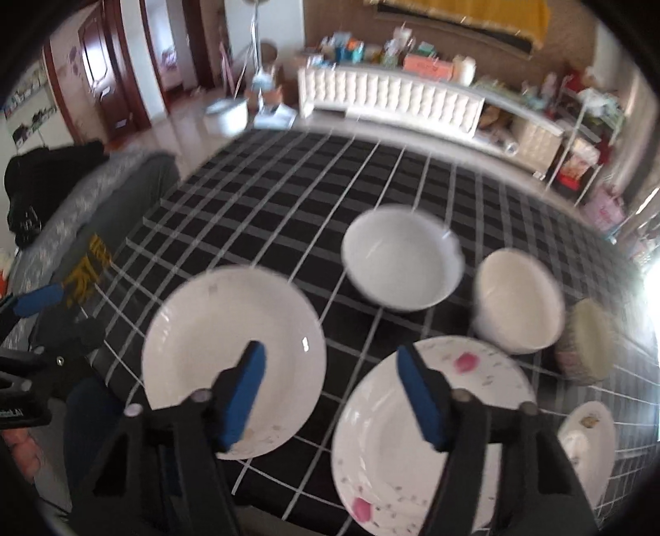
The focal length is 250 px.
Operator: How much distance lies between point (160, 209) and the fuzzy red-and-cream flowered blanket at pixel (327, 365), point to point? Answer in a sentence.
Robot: No fuzzy red-and-cream flowered blanket in view, so I can't say.
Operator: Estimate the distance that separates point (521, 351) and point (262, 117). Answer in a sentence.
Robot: A string stretched from point (521, 351) to point (262, 117) would measure 1689 millimetres.
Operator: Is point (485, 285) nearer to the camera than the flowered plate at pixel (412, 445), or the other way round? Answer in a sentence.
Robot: From the camera's viewpoint, the closer of the flowered plate at pixel (412, 445) and point (485, 285) is the flowered plate at pixel (412, 445).
